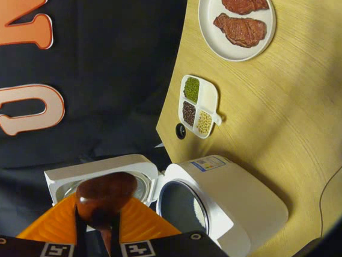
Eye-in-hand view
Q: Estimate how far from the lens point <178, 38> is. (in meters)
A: 0.614 m
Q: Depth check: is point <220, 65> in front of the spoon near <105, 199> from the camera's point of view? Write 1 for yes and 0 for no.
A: 0
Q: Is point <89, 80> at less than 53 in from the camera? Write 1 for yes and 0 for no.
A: 1
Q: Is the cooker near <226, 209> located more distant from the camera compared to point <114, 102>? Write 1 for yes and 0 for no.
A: 0
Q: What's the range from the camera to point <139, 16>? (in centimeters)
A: 48.2 cm
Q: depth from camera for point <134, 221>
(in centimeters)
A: 10.1 cm
